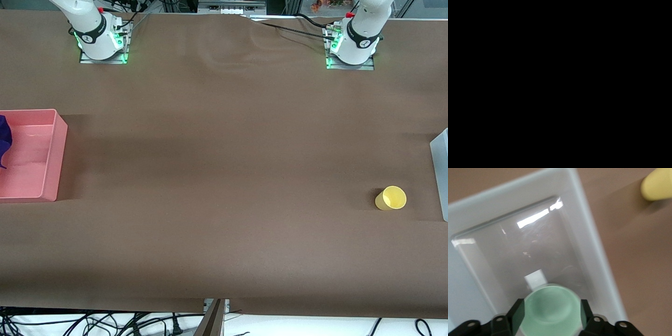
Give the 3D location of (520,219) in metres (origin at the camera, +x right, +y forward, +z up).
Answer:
(-0.081, 0.265, 0.067)

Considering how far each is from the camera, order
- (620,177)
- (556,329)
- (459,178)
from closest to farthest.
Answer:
1. (459,178)
2. (620,177)
3. (556,329)

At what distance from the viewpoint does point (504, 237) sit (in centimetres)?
26.6

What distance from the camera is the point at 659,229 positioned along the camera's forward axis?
31.0 centimetres

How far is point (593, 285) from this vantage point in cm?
30.1

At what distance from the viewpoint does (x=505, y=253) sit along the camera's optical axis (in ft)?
0.889

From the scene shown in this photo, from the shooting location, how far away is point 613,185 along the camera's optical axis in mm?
282

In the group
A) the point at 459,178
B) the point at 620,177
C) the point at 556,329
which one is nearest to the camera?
the point at 459,178

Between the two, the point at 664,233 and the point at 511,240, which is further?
the point at 664,233

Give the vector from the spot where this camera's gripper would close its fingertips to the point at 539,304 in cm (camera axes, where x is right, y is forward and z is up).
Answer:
(-3.7, 13.0, -4.9)

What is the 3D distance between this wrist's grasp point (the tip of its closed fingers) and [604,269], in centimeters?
9.6

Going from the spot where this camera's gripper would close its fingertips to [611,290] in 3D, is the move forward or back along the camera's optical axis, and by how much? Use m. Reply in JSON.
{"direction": "forward", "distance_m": 0.045}

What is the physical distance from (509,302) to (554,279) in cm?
10.5

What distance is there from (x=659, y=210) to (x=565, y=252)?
0.231 m

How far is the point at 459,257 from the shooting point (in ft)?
0.843

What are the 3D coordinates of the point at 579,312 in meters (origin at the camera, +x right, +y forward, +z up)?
(0.039, 0.290, -0.127)

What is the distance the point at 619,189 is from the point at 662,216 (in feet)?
0.403

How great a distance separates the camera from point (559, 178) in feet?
0.632

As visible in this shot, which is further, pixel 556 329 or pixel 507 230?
pixel 556 329

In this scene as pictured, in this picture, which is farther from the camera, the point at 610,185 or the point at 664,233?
the point at 664,233

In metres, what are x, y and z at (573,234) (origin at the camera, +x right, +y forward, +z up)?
(0.026, 0.283, 0.039)

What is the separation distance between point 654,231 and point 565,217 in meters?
0.211

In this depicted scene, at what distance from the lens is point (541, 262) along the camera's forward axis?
28.3 centimetres

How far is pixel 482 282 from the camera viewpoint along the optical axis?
0.271 m

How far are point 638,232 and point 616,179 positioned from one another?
12.4cm

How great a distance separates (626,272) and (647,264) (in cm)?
5.6

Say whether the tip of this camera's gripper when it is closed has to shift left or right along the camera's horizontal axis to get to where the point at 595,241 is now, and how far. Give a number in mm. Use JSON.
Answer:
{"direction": "right", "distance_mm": 59}
